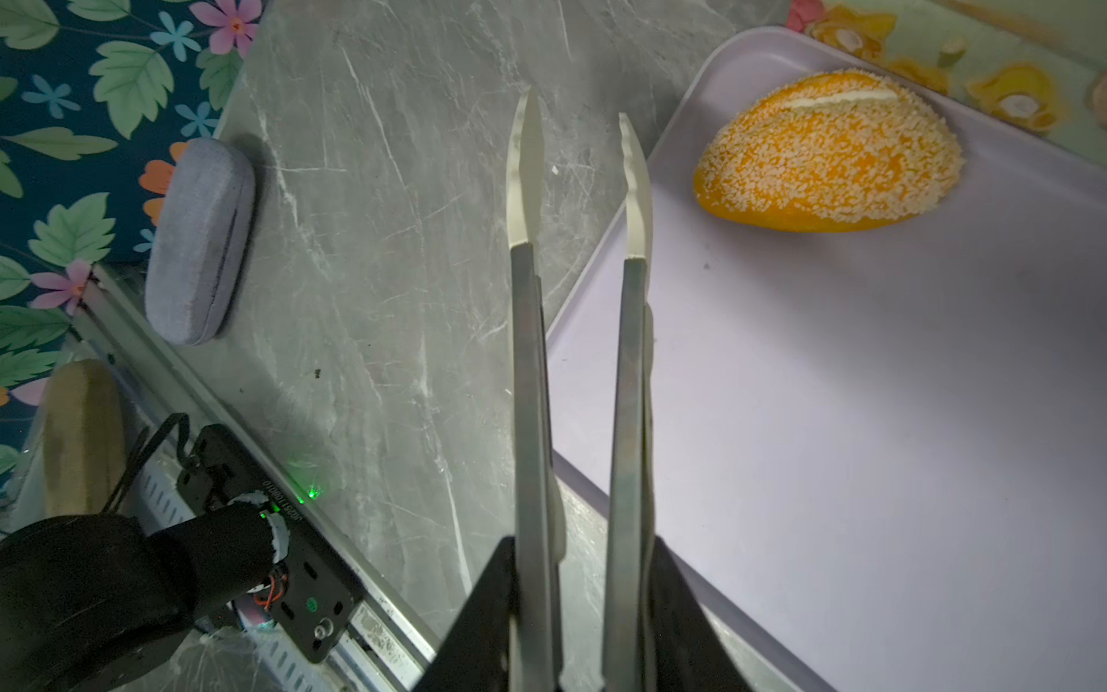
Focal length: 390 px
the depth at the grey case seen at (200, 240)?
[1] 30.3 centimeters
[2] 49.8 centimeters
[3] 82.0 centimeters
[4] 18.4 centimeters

1

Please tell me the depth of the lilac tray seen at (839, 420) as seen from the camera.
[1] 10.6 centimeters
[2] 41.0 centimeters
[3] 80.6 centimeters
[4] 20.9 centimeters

4

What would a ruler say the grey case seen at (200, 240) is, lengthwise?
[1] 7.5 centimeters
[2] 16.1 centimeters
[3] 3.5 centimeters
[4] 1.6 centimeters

2

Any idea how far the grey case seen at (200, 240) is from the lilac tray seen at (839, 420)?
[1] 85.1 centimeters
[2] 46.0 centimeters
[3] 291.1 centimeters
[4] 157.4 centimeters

2

